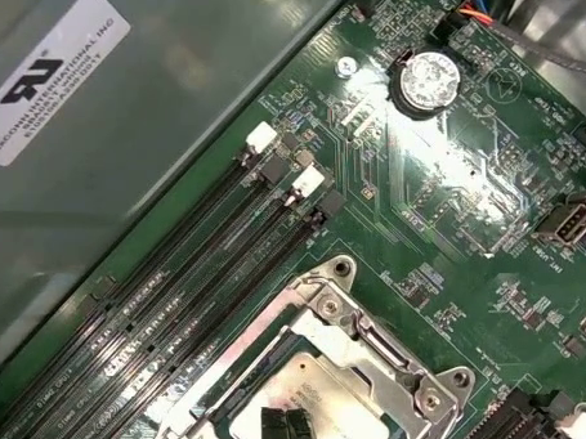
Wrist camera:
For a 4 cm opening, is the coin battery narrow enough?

yes

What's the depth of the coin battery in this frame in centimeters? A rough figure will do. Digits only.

17

